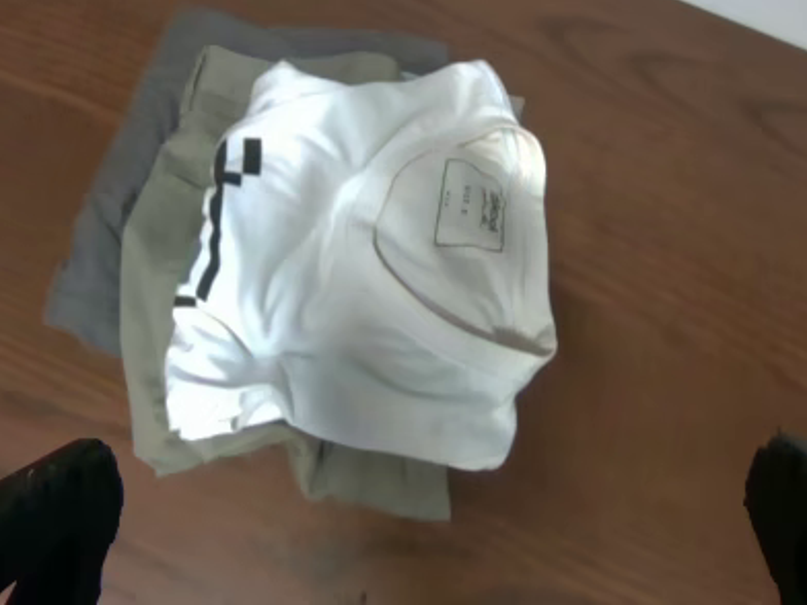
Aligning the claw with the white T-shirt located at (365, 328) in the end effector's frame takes 38 mm to the left and 131 mm down.
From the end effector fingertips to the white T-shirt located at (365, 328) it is 268 mm.
